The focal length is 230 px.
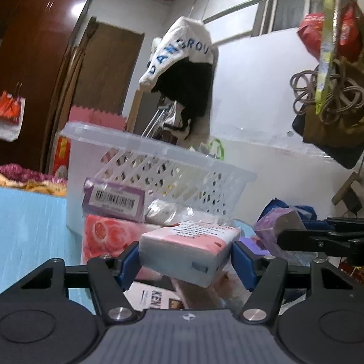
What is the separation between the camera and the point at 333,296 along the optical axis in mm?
57

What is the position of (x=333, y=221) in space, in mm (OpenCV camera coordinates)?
(177, 44, 221)

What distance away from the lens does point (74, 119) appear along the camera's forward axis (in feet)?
7.883

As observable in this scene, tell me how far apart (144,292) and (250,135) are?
1049 millimetres

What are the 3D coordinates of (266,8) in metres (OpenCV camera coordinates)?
(0.537, -1.149, 1.092)

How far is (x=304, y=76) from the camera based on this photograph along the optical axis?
60.5 cm

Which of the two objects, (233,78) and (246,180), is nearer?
(246,180)

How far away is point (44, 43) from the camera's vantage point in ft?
5.448

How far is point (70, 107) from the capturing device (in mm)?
2362

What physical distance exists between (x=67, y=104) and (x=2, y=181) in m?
1.715

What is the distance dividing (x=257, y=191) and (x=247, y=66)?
2.367 feet

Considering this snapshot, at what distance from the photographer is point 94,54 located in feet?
7.735

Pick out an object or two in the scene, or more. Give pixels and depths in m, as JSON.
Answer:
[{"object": "blue table", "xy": [3, 222], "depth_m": 0.208}, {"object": "barcoded purple box", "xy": [113, 198], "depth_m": 0.205}]

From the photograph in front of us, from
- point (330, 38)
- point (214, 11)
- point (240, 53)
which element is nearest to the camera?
point (330, 38)

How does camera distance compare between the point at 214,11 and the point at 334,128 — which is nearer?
the point at 334,128

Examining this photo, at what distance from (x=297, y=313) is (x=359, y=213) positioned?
741 mm

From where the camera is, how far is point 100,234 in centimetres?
18.2

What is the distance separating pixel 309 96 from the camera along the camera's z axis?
0.587 metres
